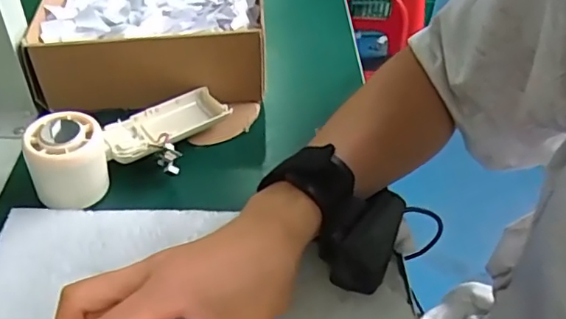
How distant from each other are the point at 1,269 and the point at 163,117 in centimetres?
17.9

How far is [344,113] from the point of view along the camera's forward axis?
1.334 feet

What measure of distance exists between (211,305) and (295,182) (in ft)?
0.310

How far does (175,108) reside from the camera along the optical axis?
18.40 inches

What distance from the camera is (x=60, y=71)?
0.454m

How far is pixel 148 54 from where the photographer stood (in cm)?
44.8

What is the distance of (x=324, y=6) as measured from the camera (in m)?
1.023

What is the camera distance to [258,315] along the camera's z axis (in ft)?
0.952

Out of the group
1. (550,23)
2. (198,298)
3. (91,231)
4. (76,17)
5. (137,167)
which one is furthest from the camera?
(76,17)

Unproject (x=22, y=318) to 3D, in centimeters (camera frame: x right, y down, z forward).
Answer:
(-16.0, 9.8, 32.5)

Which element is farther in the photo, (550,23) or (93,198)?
(93,198)

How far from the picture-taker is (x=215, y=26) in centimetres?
49.2

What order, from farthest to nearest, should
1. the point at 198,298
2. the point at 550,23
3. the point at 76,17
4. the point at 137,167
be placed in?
the point at 76,17 → the point at 137,167 → the point at 550,23 → the point at 198,298

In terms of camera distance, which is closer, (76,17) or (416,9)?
(76,17)

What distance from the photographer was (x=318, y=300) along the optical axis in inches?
13.63

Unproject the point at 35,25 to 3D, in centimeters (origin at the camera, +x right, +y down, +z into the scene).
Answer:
(-21.5, -11.6, 46.3)

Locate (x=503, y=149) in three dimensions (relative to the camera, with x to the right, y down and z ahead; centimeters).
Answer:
(15.8, -0.7, 42.3)

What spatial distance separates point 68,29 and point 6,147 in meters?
0.119

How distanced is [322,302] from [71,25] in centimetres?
32.9

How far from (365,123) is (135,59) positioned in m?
0.197

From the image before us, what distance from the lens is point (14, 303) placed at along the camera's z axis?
13.03 inches

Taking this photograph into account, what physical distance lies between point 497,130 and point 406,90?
7.3 centimetres
